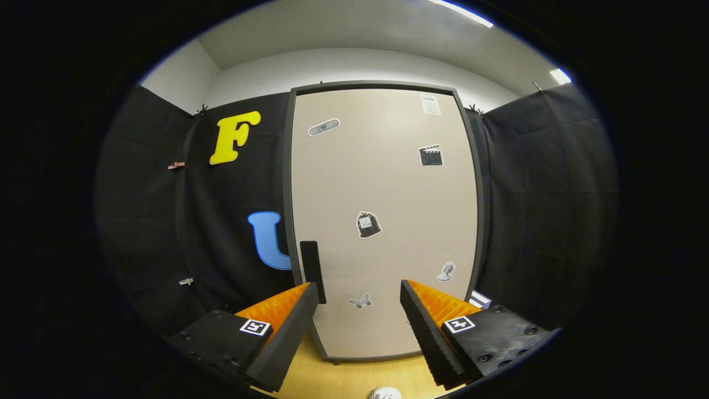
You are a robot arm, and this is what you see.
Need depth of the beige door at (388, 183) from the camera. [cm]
29.1cm
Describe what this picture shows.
A gripper with two black and orange fingers faces a beige door panel decorated with stickers, with black curtains on both sides.
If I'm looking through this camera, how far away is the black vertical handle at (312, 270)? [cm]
29.2cm
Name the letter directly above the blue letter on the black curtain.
The yellow letter F
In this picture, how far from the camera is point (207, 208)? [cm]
64.1cm
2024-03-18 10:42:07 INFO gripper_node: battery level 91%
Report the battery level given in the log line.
91%
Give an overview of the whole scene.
A fisheye view shows a beige panel with a dark frame and several black-and-white stickers, standing between black curtains. A yellow letter and a blue letter hang on the left curtain, and two gripper fingers reach in from the bottom. The floor is light wood, and lights shine from the ceiling.
